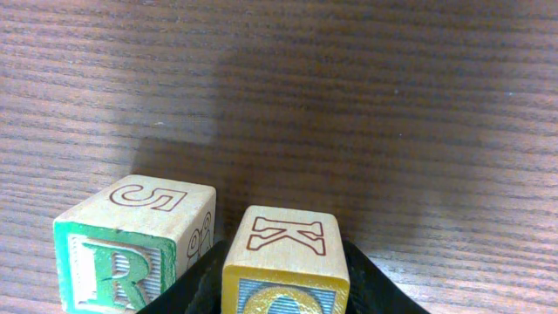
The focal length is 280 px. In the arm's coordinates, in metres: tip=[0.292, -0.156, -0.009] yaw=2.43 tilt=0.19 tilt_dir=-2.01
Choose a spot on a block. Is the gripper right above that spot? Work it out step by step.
Block: pixel (285, 274)
Where the gripper would land: (278, 253)
Error right in the picture: about 0.003 m
Error up in the picture: about 0.015 m (measured in the arm's xy plane; from this camera angle, the point appears below the landing spot)
Picture right, in the arm's axes = (cos(yaw), sin(yaw)) = (cos(2.43), sin(2.43)) = (-0.757, 0.653)
Picture up, in the arm's axes = (-sin(yaw), cos(yaw)) = (-0.653, -0.757)
Move = error right * picture right + error up * picture up = 0.003 * (-0.757, 0.653) + 0.015 * (-0.653, -0.757) = (-0.012, -0.009) m
Target = tip + move = (0.292, -0.156) + (-0.012, -0.009) = (0.280, -0.165) m
Length of the move = sqrt((-0.012)^2 + (-0.009)^2) = 0.015 m
Lined up (within 0.02 m)? 0.015 < 0.02, so yes
